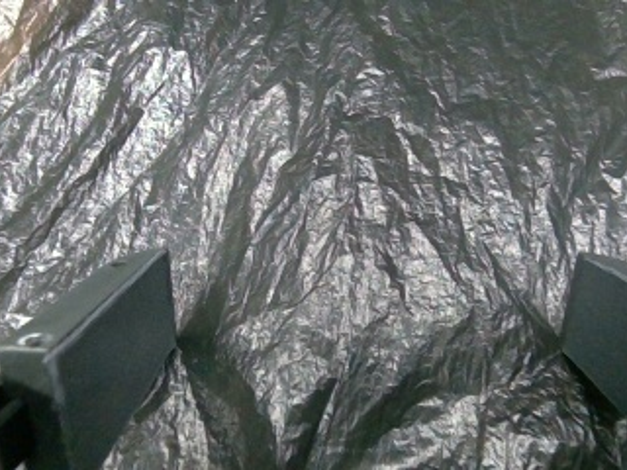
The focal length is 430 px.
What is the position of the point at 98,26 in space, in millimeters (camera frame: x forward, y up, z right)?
(168, 82, -84)

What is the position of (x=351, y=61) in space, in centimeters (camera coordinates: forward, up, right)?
(15.9, 6.5, 1.4)

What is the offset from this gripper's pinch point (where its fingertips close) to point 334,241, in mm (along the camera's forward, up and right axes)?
(16, 4, -6)

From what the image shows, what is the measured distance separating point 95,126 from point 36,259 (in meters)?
0.05

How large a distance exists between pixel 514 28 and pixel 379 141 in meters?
0.07

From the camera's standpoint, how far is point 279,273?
0.410 feet

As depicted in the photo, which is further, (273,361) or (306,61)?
(306,61)

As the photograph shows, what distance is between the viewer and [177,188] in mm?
139

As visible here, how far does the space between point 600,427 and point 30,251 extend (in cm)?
15.7

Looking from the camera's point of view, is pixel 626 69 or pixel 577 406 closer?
pixel 577 406

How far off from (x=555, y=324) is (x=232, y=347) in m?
0.08

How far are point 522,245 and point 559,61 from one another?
3.03 inches

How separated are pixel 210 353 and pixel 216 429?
0.065 ft

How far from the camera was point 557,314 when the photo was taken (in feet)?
0.33

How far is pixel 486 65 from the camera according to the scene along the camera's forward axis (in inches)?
6.06

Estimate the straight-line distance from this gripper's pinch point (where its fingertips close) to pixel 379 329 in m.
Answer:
0.02

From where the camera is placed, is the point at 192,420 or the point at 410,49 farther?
the point at 410,49

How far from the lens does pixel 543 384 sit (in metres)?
0.09

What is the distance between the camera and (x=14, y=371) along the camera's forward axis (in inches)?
2.23

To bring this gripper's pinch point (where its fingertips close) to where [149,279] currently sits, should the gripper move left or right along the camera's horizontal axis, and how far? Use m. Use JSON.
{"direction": "left", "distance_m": 0.042}

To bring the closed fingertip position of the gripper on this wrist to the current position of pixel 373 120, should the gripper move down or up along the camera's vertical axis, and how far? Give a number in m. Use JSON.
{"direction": "up", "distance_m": 0.047}

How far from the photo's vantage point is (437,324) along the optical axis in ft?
0.38

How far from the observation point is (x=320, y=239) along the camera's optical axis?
0.13 metres

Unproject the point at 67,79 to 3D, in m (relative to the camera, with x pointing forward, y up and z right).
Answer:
(0.161, 0.058, -0.092)

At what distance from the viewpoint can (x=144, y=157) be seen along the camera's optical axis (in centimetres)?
14.5
